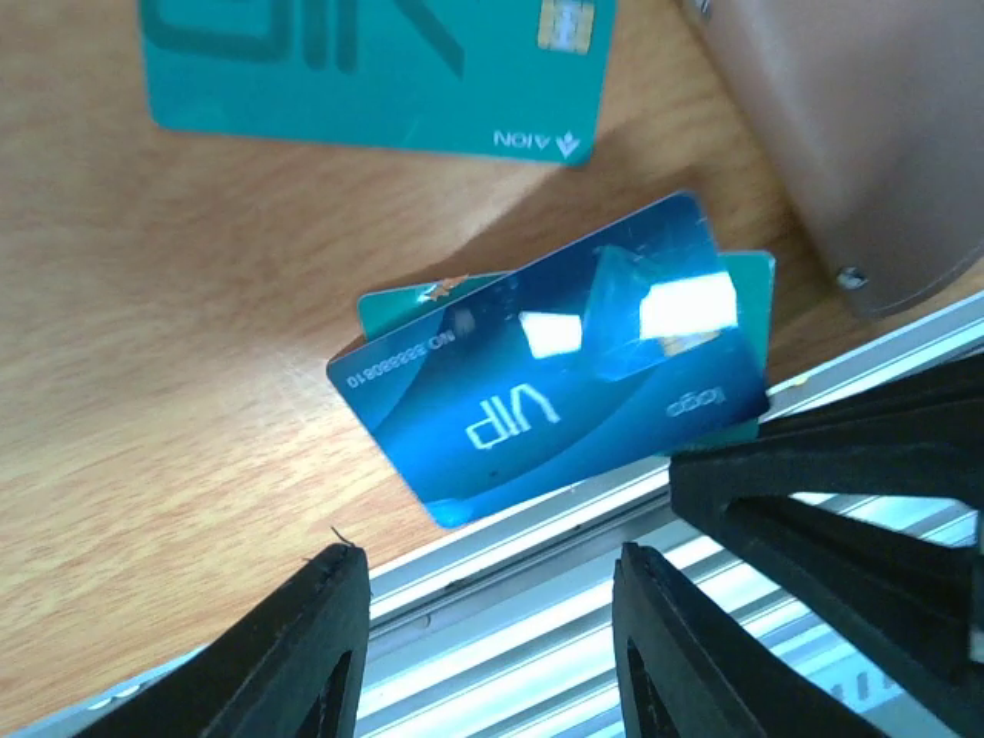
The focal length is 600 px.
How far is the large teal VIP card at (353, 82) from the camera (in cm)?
11.3
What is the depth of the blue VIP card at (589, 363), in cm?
13.1
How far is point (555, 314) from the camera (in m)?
0.125
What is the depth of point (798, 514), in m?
0.139
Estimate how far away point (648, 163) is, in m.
0.132
